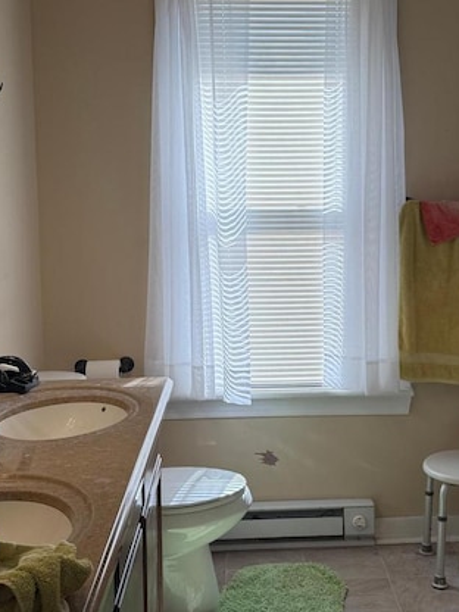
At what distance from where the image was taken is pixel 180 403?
10.5 ft

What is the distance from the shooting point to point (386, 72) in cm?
297

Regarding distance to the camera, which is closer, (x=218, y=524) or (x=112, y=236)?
(x=218, y=524)

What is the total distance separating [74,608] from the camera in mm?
1097

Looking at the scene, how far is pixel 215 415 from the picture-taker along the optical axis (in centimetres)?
322

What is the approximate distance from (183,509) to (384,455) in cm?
107

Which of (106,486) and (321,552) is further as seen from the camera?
(321,552)

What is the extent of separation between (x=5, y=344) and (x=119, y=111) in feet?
3.34

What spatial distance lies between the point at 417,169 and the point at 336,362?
823mm

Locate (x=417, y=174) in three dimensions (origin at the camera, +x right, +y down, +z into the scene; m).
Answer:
(0.74, -0.52, 3.10)

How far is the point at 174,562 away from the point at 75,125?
5.38ft

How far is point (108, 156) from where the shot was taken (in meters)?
3.11

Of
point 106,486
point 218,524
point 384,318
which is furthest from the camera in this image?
point 384,318

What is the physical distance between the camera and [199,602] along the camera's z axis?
2.66 m

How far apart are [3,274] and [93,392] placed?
2.25 feet

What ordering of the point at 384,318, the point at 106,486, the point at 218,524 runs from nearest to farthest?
1. the point at 106,486
2. the point at 218,524
3. the point at 384,318

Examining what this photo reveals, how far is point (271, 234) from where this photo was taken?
3.13 metres

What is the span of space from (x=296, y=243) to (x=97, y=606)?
2159mm

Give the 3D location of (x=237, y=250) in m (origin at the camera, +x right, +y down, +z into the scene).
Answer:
(0.03, -0.21, 3.08)

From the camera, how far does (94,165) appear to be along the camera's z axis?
3.11 meters

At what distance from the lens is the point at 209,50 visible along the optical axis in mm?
3002

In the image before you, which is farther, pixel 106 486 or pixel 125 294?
pixel 125 294

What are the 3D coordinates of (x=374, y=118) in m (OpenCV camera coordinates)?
(0.55, -0.71, 2.99)
